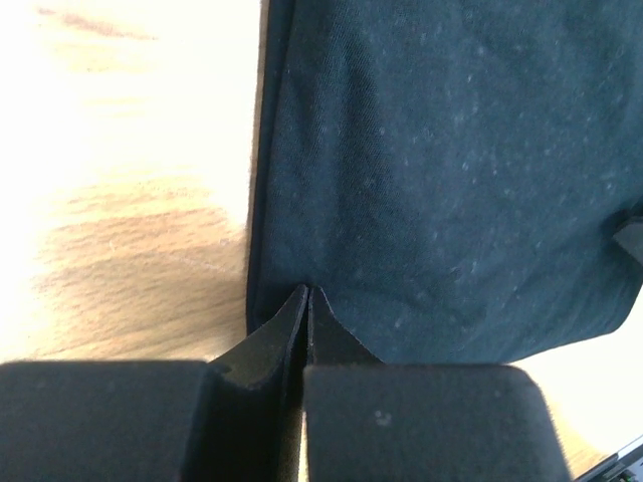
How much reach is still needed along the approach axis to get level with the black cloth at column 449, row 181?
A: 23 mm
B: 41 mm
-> B
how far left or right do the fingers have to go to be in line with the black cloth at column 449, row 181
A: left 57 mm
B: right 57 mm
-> B
